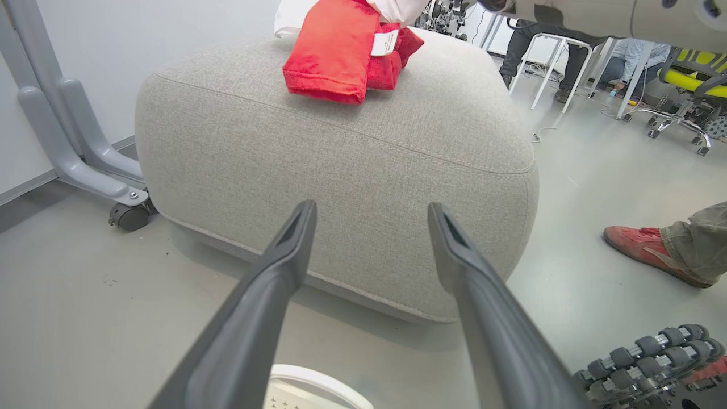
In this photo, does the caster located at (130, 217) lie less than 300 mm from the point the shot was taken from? No
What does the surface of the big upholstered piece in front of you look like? Woven, finely speckled grey fabric with stitched seams
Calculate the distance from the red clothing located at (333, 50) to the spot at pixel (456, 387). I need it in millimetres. 499 mm
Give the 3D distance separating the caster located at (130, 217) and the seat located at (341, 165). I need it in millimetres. 492 mm
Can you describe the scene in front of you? A large grey upholstered piece of furniture stands on a smooth grey floor, with red and white fabric items on top of it. My two gripper fingers reach in from the bottom, near the rim of a white container. On the right are someone's foot in a red shoe and some dark rollers, with people, chairs and tables in the background.
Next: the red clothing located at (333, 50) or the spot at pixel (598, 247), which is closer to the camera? The red clothing located at (333, 50)
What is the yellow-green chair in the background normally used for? It is normally used for sitting on, for example while working at a desk.
